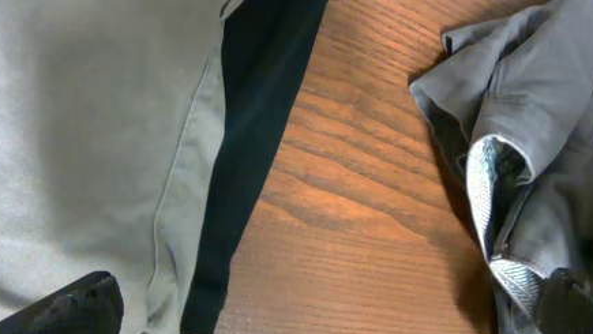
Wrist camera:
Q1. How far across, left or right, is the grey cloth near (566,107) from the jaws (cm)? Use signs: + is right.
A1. 12.5

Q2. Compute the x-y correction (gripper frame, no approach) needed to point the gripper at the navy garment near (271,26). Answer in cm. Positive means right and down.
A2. (-3.0, -2.5)

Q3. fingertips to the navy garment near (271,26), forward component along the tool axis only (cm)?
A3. 15.1

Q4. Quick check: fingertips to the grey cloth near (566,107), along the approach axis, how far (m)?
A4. 0.148

